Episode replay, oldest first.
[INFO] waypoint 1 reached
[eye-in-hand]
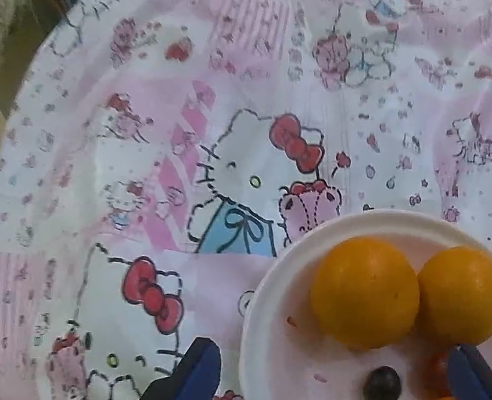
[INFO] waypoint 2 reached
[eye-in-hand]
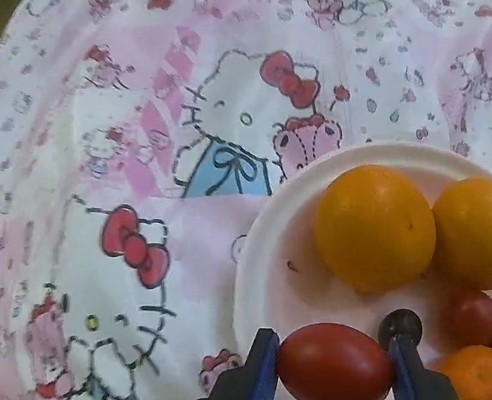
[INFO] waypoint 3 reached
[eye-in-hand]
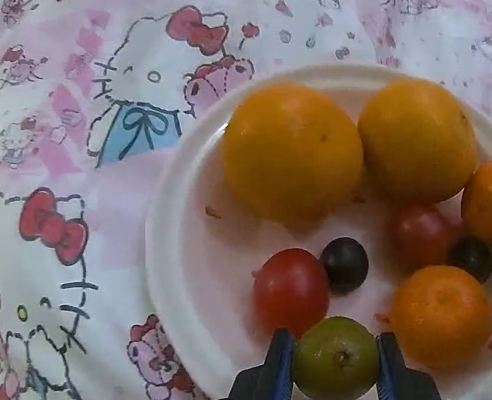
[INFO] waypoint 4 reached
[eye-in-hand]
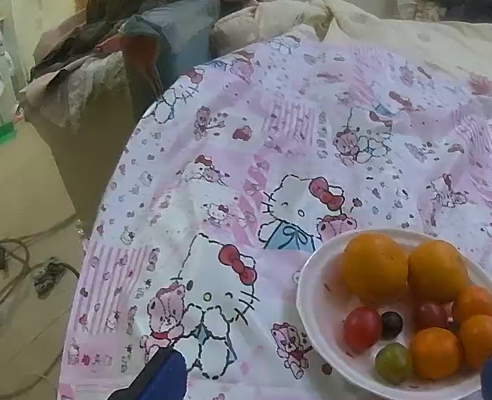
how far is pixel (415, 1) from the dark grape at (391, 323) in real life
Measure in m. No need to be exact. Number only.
1.58
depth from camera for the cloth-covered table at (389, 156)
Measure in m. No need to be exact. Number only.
0.46
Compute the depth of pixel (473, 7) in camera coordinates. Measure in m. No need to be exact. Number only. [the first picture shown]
0.36
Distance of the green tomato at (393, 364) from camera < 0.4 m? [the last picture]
yes
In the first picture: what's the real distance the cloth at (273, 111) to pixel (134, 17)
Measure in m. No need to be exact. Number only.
0.19
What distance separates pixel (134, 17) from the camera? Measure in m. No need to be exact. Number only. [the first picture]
0.33
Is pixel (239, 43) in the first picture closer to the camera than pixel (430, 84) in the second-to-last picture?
no
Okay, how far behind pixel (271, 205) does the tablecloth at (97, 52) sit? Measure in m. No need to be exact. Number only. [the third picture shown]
0.09
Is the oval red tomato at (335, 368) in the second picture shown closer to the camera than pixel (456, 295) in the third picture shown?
yes
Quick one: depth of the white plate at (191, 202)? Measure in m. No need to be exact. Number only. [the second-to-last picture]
0.17
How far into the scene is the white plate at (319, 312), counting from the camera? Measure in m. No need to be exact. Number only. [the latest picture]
0.29
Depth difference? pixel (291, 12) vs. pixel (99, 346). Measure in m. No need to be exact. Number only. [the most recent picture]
0.62
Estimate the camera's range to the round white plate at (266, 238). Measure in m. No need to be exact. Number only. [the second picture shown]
0.18
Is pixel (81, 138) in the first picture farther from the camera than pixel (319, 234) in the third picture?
yes
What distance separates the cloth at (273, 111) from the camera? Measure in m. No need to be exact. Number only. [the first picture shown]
0.30
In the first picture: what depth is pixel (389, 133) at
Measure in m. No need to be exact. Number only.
0.27
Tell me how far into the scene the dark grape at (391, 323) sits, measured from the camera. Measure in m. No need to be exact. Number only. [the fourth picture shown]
0.27
